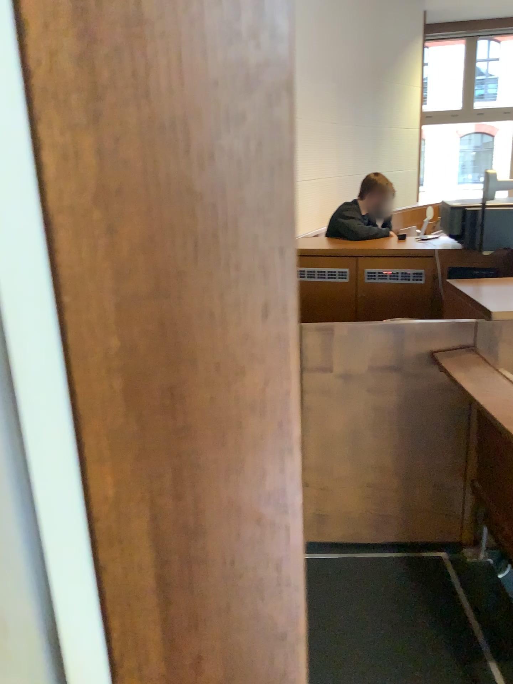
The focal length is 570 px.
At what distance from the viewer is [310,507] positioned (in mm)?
2107

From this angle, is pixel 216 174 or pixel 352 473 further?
pixel 352 473

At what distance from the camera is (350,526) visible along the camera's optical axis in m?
2.11

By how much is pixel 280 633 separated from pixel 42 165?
28 centimetres

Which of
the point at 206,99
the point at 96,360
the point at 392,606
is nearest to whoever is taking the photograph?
the point at 206,99

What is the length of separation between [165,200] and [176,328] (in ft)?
0.19

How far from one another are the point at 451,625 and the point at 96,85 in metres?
1.91

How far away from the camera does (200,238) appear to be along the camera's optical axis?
255 mm

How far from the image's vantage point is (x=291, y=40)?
247 millimetres

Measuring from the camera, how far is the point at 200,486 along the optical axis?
0.95ft

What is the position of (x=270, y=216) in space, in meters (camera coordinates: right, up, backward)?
(0.01, 0.05, -0.26)

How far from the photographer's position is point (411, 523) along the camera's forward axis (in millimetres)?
2086

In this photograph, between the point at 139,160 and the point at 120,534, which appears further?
the point at 120,534

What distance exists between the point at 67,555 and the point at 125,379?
0.39 ft

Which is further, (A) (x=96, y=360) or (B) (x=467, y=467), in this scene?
(B) (x=467, y=467)

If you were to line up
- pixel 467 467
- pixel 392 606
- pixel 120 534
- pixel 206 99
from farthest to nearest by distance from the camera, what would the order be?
pixel 467 467
pixel 392 606
pixel 120 534
pixel 206 99

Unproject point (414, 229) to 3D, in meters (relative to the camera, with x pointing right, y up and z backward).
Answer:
(0.97, 0.64, -3.47)

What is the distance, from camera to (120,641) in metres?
0.32

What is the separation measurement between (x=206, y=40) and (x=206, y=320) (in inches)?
4.7

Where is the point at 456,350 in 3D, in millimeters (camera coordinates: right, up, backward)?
(658, -51, -1858)

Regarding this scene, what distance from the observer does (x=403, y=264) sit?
320cm

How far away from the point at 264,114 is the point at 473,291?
6.95 ft

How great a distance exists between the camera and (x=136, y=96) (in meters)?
0.23
